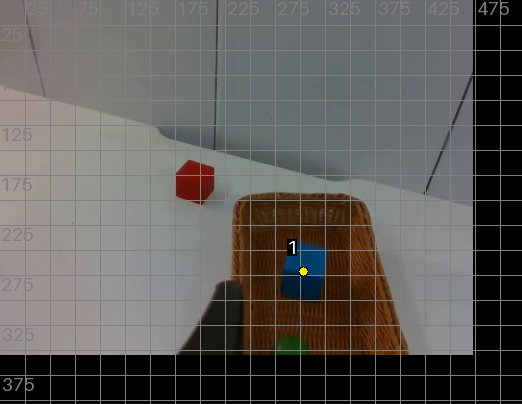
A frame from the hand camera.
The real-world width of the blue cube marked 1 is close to 5.0 cm.
